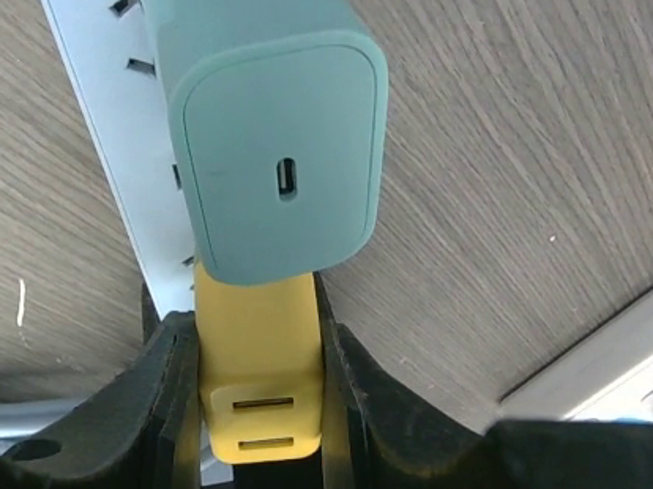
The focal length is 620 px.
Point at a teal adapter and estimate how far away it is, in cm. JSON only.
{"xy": [268, 68], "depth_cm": 8.1}
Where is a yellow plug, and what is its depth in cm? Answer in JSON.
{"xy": [259, 330], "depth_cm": 12.4}
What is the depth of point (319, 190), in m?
0.093
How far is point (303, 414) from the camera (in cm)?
12.7
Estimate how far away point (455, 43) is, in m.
0.178
